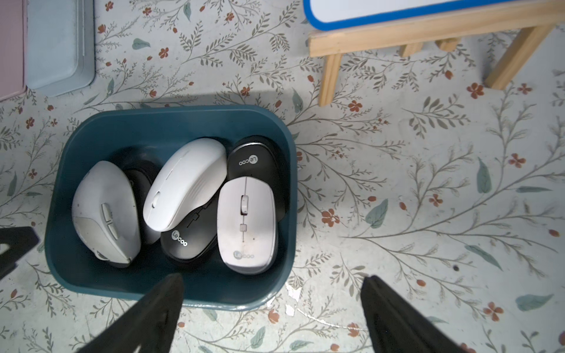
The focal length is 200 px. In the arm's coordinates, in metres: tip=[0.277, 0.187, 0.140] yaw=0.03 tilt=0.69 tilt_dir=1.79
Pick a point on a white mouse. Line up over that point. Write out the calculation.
White mouse: pixel (186, 184)
Going straight down, the gripper lands at: (287, 259)
Error right in the image ≈ -0.100 m
Error up in the image ≈ 0.061 m
Image right, in the arm's axes = (cos(yaw), sin(yaw)) = (cos(0.03), sin(0.03)) = (1.000, 0.030)
Image up, in the arm's axes = (-sin(yaw), cos(yaw)) = (-0.030, 1.000)
Move = error right * image right + error up * image up = -0.100 * (1.000, 0.030) + 0.061 * (-0.030, 1.000) = (-0.102, 0.058) m
Target = tip + move = (0.277, 0.187) + (-0.102, 0.058) = (0.175, 0.245) m
Length of the move = sqrt((-0.102)^2 + 0.058^2) = 0.117 m
Lined up to begin with (within 0.02 m)? 0.117 >= 0.02, so no
